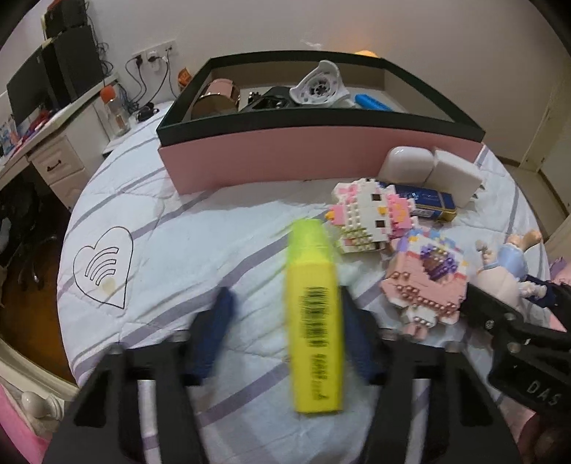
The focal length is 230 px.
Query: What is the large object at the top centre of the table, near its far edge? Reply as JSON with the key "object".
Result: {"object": "open box with a dark rim and pink sides"}
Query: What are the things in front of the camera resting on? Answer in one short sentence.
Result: They are on a table covered with a white cloth with grey stripes.
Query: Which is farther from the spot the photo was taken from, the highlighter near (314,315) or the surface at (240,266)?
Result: The surface at (240,266)
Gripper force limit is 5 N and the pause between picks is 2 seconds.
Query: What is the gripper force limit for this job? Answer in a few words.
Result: 5 N
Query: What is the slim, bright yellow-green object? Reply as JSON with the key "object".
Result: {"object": "highlighter"}
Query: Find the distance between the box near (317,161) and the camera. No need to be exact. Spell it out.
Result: Sixteen centimetres
